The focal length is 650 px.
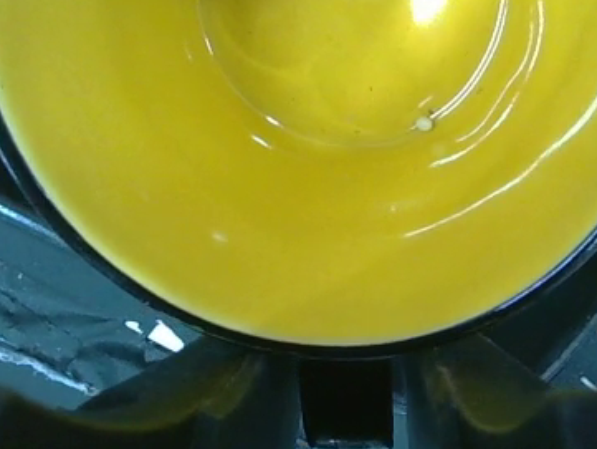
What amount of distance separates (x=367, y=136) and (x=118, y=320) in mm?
113

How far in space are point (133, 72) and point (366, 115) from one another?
42 millimetres

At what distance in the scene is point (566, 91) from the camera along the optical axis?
92 millimetres

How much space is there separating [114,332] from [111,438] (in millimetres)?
162

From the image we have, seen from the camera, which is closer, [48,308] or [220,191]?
[220,191]

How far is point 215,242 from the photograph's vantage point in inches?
3.89

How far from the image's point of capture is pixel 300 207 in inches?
4.22

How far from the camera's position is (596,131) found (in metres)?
0.085

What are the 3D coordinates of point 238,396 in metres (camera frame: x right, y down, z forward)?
(-0.007, 0.021, 0.080)

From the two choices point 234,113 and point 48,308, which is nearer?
point 234,113

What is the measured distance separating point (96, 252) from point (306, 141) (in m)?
0.045

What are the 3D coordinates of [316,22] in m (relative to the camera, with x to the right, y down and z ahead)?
(0.003, -0.038, 0.119)

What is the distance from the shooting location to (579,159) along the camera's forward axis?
0.087m

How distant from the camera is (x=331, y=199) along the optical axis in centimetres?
10.9

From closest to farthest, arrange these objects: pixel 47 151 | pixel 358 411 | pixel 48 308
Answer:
pixel 47 151
pixel 358 411
pixel 48 308

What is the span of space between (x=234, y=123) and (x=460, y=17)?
0.045 meters

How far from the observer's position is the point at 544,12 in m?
0.099

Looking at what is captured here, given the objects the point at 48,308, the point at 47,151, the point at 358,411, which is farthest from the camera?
the point at 48,308

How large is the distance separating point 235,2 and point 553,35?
57 millimetres

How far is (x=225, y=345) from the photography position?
0.099 m

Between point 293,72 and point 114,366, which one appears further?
point 114,366

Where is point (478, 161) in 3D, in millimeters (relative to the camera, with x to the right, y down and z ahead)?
(30, -10, 103)

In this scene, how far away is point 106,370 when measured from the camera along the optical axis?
0.669ft
